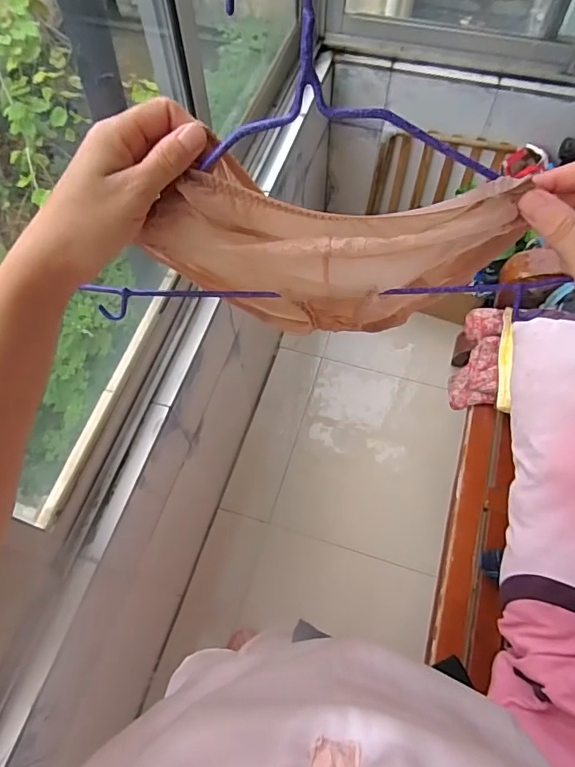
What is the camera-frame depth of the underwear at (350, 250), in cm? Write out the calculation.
Opposite edges: (145, 220), (511, 247)
Real span across the line of sight ≈ 27.8 cm
Span in pixels = sqrt((511 - 145)^2 + (247 - 220)^2) = 367 px
Focal length ≈ 480 px
Distance from the camera = focal length * real span / span in pixels = 480 * 27.8 / 367 = 36.4 cm
